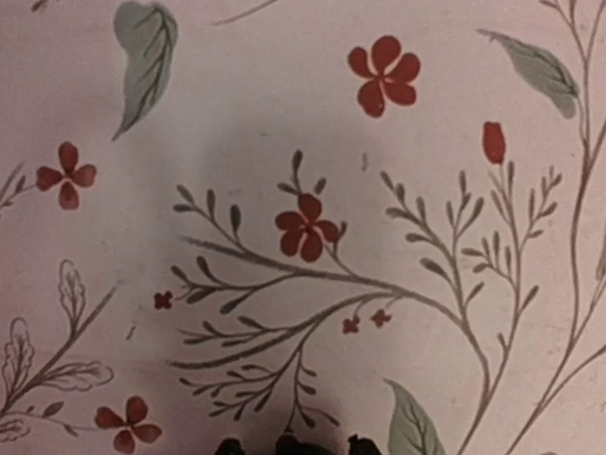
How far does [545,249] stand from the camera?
10.4 centimetres

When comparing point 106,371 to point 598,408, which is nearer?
point 106,371

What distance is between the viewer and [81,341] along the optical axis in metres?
0.089

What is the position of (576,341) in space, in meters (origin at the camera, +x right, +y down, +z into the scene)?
(0.072, 0.030, 0.109)

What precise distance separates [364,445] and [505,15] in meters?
0.100

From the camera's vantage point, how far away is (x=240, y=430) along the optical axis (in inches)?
3.79

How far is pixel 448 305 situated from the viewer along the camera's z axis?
0.101 m

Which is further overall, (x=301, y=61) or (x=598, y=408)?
(x=598, y=408)

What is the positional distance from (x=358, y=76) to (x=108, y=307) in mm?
69

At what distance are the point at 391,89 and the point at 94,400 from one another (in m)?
0.091

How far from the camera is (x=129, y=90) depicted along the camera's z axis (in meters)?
0.086

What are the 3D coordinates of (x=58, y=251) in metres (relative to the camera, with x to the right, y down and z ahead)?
(-0.049, 0.005, 0.087)

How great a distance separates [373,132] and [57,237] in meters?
0.068

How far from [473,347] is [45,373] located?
9.6 cm

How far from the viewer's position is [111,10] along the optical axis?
8.4 cm

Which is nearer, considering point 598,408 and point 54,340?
point 54,340

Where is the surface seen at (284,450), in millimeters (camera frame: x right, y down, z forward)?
(-4, 50, 98)

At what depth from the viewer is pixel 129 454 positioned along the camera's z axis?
9.3 cm

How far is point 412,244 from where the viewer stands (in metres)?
0.098

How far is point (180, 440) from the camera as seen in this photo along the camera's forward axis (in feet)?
0.310

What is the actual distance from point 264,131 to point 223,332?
4.1cm
